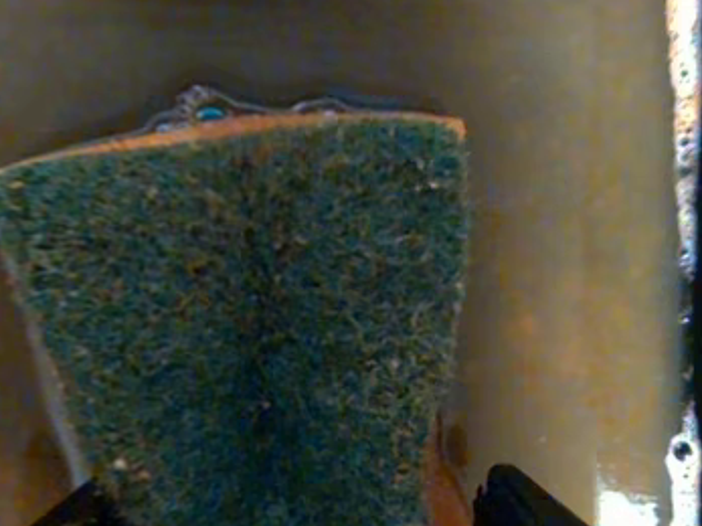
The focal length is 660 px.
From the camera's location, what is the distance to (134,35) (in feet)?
0.294

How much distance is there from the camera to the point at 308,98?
95 mm

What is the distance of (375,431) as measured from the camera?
80 millimetres

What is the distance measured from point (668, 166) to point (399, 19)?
0.049m

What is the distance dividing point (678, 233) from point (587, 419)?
33 millimetres

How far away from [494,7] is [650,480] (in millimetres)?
80

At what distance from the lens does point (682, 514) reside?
0.109 meters

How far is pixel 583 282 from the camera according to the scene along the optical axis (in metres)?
0.106

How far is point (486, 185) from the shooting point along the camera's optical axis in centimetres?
10.2

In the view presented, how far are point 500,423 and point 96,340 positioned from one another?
0.209 feet

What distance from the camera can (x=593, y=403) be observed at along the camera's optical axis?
10.8 centimetres

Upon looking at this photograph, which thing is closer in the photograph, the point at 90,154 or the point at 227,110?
the point at 90,154

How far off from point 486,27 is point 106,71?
0.183 feet

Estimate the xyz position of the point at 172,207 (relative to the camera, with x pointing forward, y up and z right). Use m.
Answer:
(0.074, 0.006, -0.020)

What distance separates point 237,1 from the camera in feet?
0.302

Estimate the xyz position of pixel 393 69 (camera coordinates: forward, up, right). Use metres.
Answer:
(0.097, 0.028, 0.006)

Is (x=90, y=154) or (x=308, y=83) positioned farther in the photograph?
(x=308, y=83)

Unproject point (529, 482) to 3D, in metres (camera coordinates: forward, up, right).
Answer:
(0.085, -0.028, 0.023)

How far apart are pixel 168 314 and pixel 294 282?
15mm

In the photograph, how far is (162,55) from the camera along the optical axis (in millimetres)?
91
